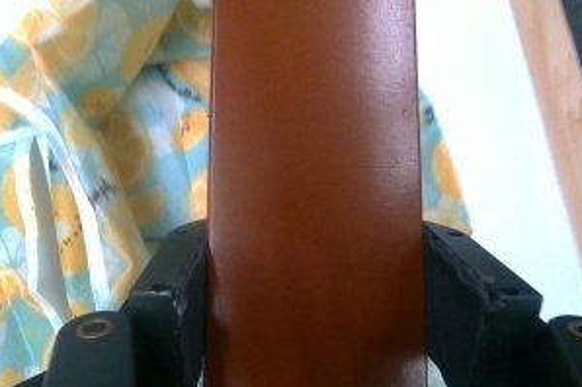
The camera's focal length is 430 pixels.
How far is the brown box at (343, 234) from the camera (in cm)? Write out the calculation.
Real size ~ 4.3 cm
Opposite edges: (209, 234), (420, 234)
Size in the image = 420 - 209 = 211 px
Depth = focal length * real size / size in the image = 430 * 4.3 / 211 = 8.8 cm
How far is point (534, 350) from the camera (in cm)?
6.9
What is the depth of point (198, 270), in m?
0.081
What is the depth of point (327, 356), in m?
0.084
